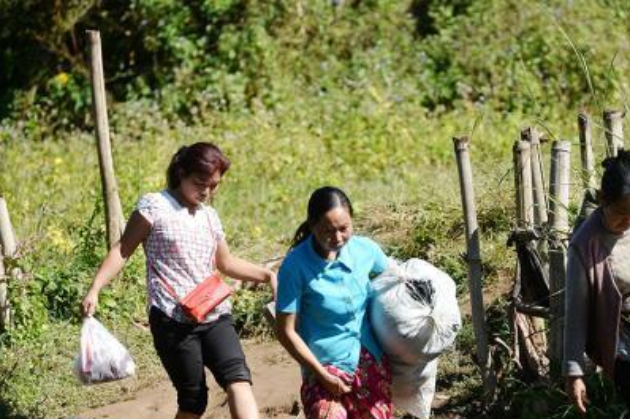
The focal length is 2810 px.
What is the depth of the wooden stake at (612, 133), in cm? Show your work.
Opposite edges: (611, 109), (616, 155)
Real size ≈ 21.7 cm
Apparent size = √((616 − 611)² + (155 − 109)²) = 46 px
Depth = focal length × real size / apparent size = 2810 × 21.7 / 46 = 1325.6 cm
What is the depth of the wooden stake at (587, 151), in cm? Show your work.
Opposite edges: (583, 112), (589, 191)
Real size ≈ 38.0 cm
Apparent size = √((589 − 583)² + (191 − 112)²) = 79 px
Depth = focal length × real size / apparent size = 2810 × 38.0 / 79 = 1351.6 cm
